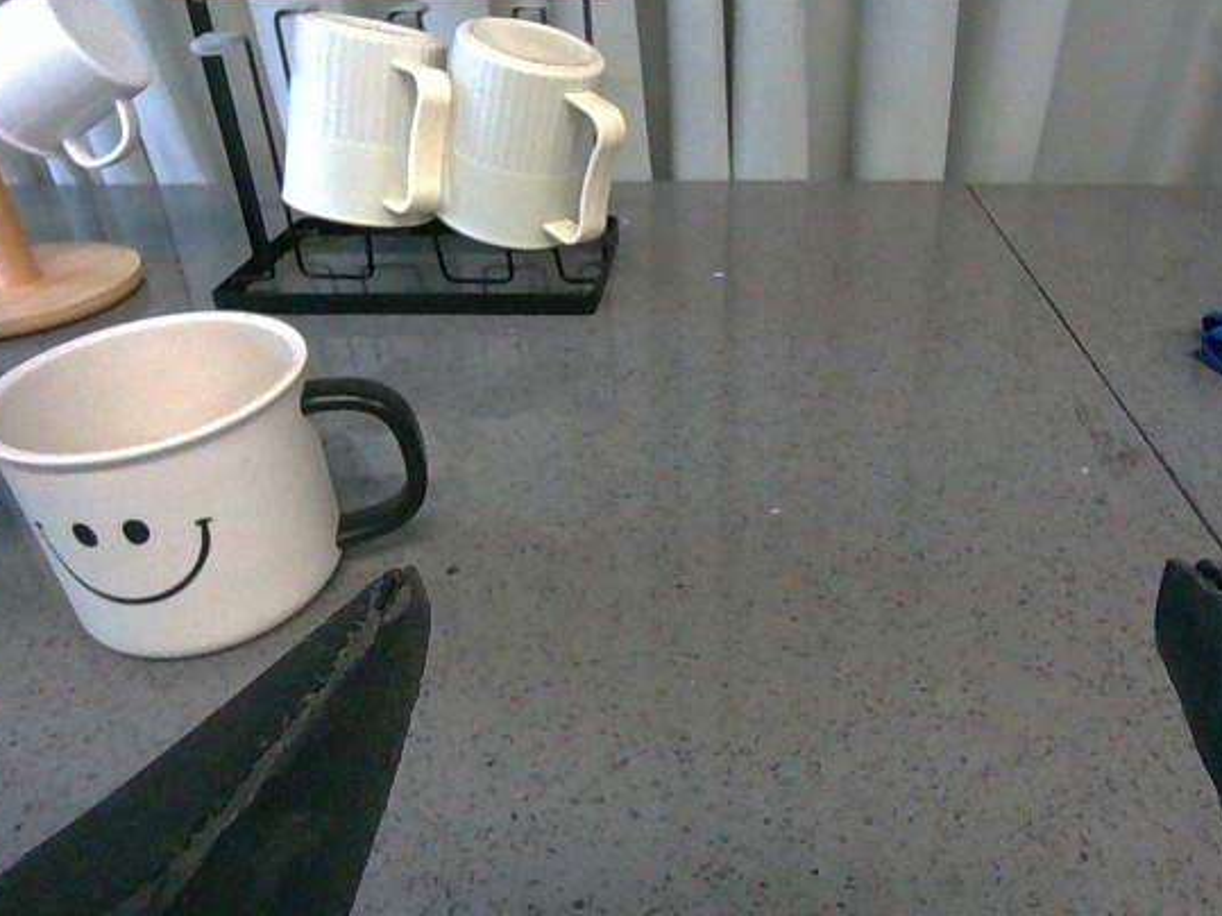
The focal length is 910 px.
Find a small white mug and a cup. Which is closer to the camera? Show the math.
Small white mug: pixel (370, 87), depth ≈ 44.1 cm
Cup: pixel (155, 445), depth ≈ 24.7 cm
Comparison: 24.7 < 44.1
Answer: cup
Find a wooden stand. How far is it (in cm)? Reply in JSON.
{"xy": [23, 291], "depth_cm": 53.0}
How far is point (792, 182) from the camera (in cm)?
72.9
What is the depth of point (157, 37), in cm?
68.3
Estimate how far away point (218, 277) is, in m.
0.576
